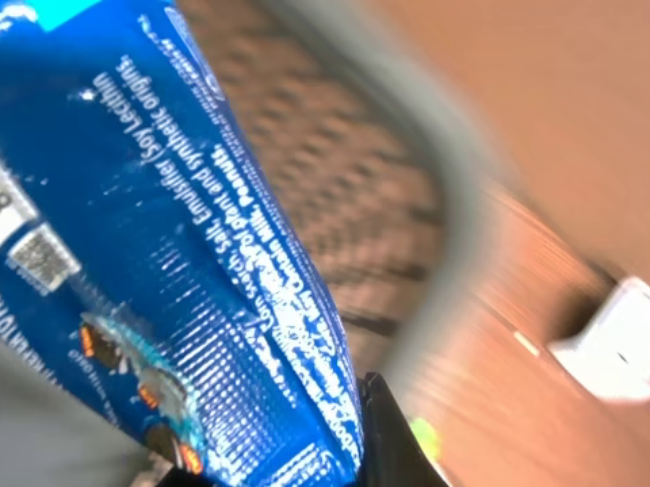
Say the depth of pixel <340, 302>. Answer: approx. 0.499 m
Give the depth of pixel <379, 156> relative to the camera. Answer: approx. 0.563 m
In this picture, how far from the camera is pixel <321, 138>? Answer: approx. 0.534 m
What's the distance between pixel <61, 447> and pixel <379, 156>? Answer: approx. 0.453 m
